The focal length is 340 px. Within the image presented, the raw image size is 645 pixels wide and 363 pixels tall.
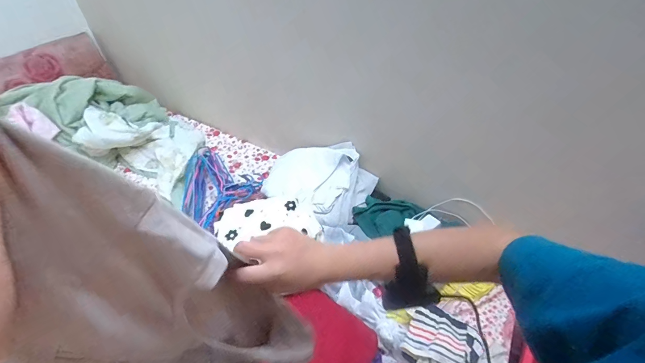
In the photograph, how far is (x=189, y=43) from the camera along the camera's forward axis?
1289 millimetres

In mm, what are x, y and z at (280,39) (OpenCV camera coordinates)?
(-131, -443, 1048)

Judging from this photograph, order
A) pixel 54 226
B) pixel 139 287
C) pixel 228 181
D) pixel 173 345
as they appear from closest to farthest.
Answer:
pixel 54 226
pixel 139 287
pixel 173 345
pixel 228 181

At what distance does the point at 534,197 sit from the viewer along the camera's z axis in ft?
2.568

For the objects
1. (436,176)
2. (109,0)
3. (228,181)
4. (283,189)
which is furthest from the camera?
(109,0)

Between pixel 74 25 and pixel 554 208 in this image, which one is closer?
pixel 554 208

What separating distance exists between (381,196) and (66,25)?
159.8cm

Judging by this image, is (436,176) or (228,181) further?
(228,181)

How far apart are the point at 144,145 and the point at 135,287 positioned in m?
1.261

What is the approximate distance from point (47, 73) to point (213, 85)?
2.357 feet

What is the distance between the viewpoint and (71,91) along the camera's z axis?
4.086 feet

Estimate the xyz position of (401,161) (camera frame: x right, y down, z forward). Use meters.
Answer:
(0.231, -0.058, 0.983)

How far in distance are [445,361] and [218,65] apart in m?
1.191

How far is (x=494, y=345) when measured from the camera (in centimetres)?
75.6

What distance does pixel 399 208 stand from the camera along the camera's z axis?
959 millimetres

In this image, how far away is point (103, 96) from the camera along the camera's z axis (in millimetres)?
1309

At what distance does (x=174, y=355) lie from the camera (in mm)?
287

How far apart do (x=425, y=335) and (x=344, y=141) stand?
0.599m

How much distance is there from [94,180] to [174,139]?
4.201 ft

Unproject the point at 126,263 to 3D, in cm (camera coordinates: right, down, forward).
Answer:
(-11.4, 4.8, 19.4)

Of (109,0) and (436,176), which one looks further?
(109,0)

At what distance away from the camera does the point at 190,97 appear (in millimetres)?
1498

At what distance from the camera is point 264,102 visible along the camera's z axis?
1247mm
